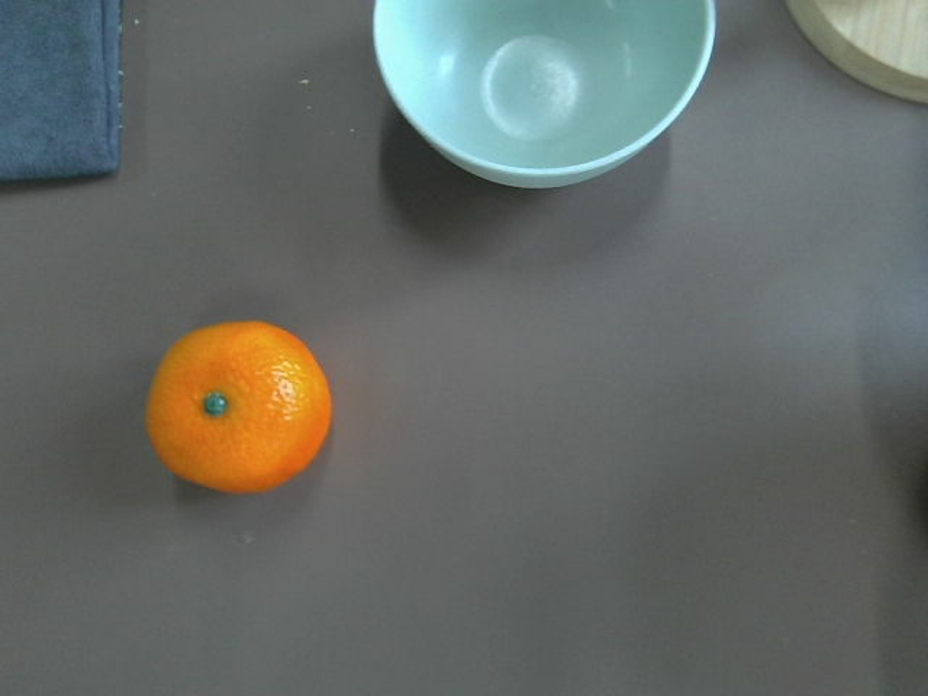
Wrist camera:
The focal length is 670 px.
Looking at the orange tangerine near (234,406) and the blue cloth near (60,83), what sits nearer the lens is the orange tangerine.
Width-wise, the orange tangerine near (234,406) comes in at 7.0 centimetres.
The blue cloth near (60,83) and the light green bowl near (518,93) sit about 22.3 centimetres from each other.
